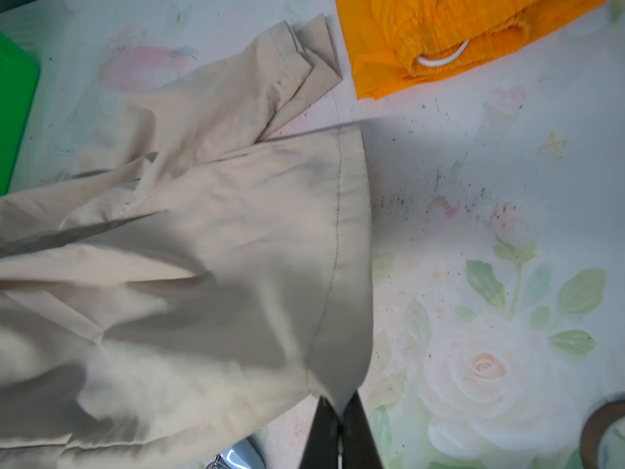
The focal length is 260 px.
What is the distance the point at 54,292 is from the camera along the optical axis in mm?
295

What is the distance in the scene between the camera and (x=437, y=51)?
0.274 metres

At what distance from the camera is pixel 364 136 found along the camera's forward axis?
310mm

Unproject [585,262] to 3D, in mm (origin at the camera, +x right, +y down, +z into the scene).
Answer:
(257, 25, 226)

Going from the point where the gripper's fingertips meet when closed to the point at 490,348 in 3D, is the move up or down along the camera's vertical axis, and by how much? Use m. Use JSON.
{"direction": "down", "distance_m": 0.050}

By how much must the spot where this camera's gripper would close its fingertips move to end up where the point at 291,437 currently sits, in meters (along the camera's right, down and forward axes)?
(-0.028, 0.150, 0.187)

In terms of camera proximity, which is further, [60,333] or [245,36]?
[245,36]

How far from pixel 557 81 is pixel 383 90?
6.99 inches

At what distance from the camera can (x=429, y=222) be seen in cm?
27.3

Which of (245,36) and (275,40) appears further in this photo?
(245,36)

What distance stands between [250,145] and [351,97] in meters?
0.134

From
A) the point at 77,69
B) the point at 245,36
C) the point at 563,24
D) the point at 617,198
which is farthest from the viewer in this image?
the point at 77,69

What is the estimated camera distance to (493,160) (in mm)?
264

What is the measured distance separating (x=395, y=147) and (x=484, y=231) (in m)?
0.128

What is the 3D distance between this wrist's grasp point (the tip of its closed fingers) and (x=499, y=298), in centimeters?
23.2

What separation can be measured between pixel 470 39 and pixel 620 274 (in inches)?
10.08

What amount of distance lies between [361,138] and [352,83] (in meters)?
0.086

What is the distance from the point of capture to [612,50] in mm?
246

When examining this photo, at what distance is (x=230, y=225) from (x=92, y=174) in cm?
23.1

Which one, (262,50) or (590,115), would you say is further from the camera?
(262,50)

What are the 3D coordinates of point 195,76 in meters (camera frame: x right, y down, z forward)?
(-0.152, -0.196, 0.372)

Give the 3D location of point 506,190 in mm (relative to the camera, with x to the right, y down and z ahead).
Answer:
(200, -42, 256)

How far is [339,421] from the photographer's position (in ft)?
0.240

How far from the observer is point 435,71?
0.283 meters

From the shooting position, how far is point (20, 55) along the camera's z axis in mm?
482

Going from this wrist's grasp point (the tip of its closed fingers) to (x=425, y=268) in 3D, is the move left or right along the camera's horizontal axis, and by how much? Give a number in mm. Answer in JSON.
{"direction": "right", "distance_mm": 112}

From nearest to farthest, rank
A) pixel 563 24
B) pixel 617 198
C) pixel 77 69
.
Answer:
pixel 617 198 < pixel 563 24 < pixel 77 69
